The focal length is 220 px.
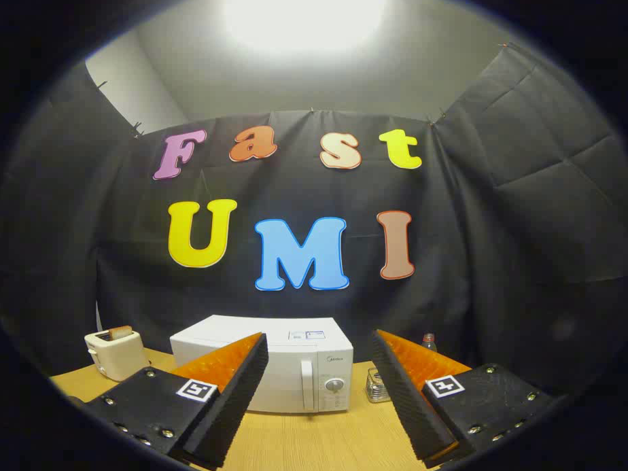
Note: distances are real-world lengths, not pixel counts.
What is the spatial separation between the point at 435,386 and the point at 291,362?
36.8 cm

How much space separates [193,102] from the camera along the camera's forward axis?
1.792 m

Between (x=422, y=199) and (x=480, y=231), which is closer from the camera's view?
(x=480, y=231)

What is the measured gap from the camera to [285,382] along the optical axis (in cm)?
34.5

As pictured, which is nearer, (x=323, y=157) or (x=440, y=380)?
(x=440, y=380)

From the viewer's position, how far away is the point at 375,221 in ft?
2.674

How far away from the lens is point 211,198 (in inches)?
33.09

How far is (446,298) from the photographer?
705 millimetres

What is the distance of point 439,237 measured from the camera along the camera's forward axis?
2.545 ft

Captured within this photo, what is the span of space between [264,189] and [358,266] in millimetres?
501

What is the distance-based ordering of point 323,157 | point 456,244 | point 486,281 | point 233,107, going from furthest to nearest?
point 233,107
point 323,157
point 456,244
point 486,281

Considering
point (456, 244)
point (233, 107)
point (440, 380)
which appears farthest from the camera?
point (233, 107)

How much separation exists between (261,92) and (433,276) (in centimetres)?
232.7

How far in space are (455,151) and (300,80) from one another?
67.56 inches

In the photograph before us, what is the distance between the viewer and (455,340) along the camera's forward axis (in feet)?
2.172

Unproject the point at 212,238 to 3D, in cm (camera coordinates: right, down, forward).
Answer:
(-39.1, 1.1, 79.6)

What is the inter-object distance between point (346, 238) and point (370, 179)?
0.303 metres

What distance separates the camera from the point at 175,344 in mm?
343

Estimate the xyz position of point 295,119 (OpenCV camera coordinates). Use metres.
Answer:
(-0.091, -0.656, 0.953)

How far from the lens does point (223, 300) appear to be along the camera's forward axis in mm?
744

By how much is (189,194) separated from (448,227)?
1084 millimetres

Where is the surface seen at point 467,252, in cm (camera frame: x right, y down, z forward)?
(60.7, 6.9, 73.2)
